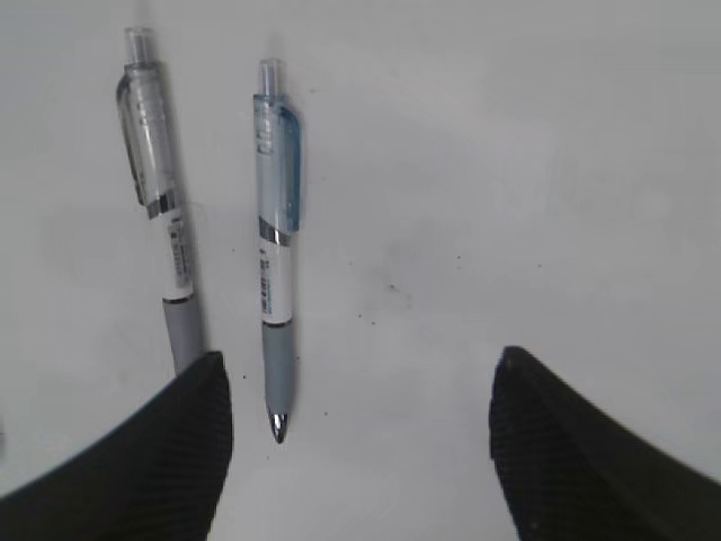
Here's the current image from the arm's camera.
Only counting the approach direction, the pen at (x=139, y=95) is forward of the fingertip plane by 95 mm.
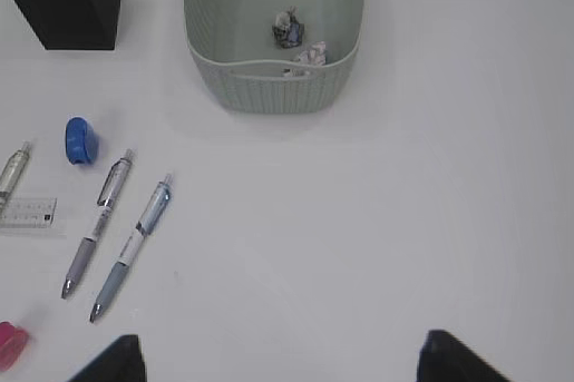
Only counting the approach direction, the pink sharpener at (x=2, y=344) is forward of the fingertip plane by 271 mm.
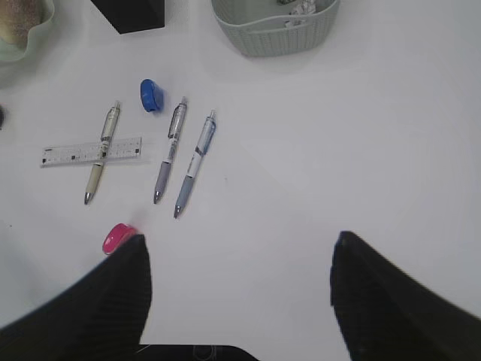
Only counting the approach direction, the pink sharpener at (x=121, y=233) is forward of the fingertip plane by 281 mm.
